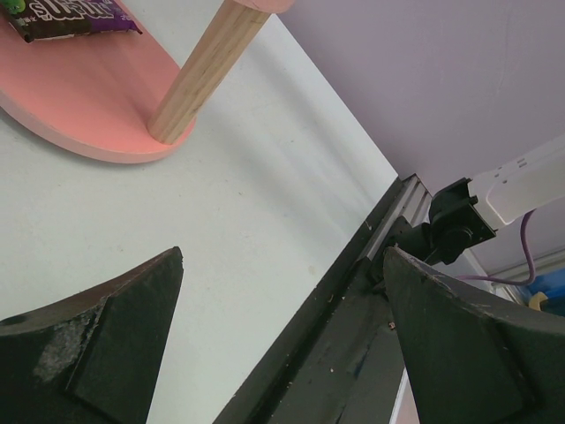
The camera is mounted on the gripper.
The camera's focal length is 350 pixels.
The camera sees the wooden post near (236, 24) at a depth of 23cm.
